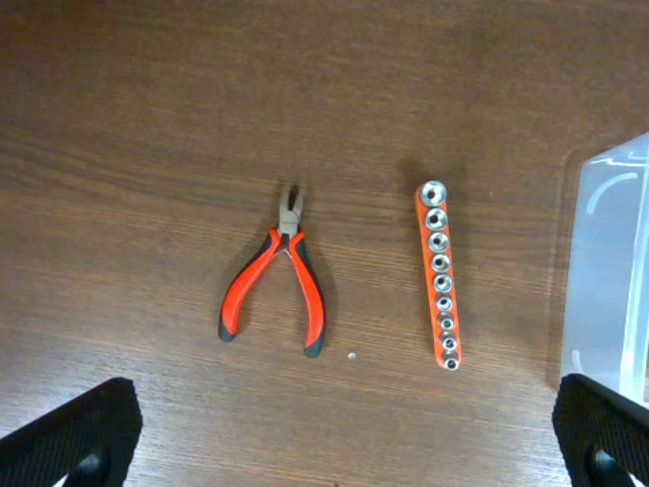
Query: Work out how much farther pixel (57,319) lies from the camera than pixel (634,445) does. Report lengths in cm. No need to be exact.
Result: 25 cm
Query: What's the camera's distance to pixel (460,352)? Report lengths in cm. No need to be exact.
Result: 28 cm
Query: Estimate how far from the lens pixel (202,276) is. Report lengths in cm. No need to be exact.
Result: 31 cm
Query: Pixel (14,245) is less than 44 cm from camera, true? Reply YES or NO.
Result: YES
Query: Please tell me the depth of pixel (373,138) as seen from the camera. Report lengths in cm. No need to be exact.
Result: 29 cm
Query: Distance of pixel (91,95) from the lens? Report lengths in cm. No need to be exact.
Result: 31 cm
Query: How much is the distance from pixel (373,138) to pixel (202,276)? Report lengths in cm. No need to be exact.
Result: 15 cm
